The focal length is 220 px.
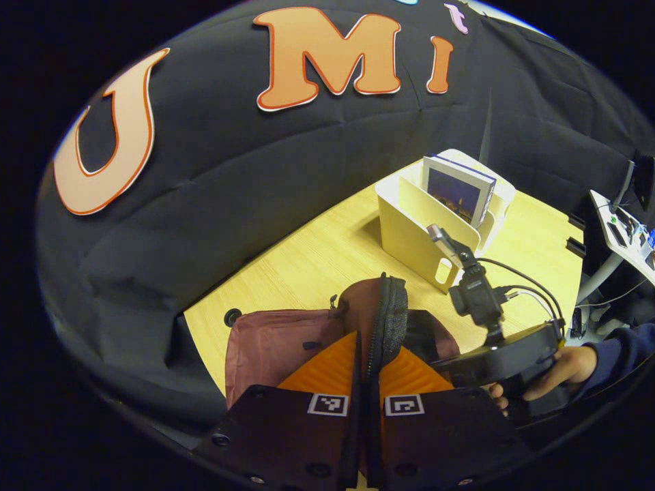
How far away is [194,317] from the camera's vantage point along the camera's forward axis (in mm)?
506

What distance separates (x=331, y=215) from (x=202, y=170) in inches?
16.71

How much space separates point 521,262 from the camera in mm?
396

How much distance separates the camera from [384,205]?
0.424 meters

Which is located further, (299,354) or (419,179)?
(419,179)

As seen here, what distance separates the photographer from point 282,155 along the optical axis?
1.313 feet

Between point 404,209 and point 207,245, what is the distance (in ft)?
1.555

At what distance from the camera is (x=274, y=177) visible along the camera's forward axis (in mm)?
430

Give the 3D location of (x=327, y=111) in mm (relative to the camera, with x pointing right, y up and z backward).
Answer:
(-11, 314, -373)

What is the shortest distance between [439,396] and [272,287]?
1.674 feet

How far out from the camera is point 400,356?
0.337 ft

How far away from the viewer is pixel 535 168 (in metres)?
0.660

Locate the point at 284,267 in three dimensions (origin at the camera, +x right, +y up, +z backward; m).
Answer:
(-0.116, -0.066, -0.567)

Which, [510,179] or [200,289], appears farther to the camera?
[510,179]

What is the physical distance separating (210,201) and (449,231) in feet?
1.631

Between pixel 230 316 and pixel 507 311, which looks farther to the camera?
pixel 230 316

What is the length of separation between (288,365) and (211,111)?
1.608 ft

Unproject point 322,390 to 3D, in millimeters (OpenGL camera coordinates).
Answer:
(-5, -71, -75)

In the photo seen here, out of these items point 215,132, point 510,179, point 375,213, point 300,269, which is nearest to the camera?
point 215,132

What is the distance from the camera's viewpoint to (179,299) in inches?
19.08

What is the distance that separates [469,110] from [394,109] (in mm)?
527

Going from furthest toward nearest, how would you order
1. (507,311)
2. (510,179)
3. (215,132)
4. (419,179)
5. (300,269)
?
(510,179) → (300,269) → (419,179) → (507,311) → (215,132)

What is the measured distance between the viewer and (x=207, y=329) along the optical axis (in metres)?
0.472
